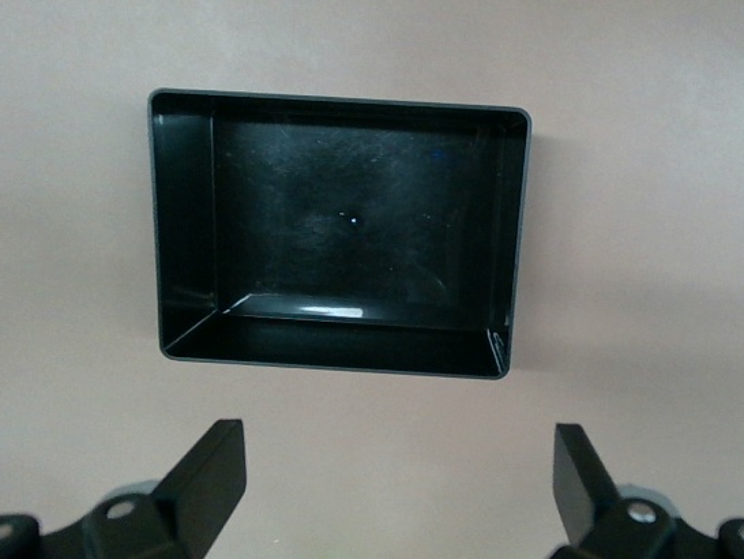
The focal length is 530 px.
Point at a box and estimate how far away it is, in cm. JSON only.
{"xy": [334, 232], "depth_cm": 55.4}
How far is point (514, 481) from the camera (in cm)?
59.8
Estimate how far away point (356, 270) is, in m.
0.562
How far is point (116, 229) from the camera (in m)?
0.561
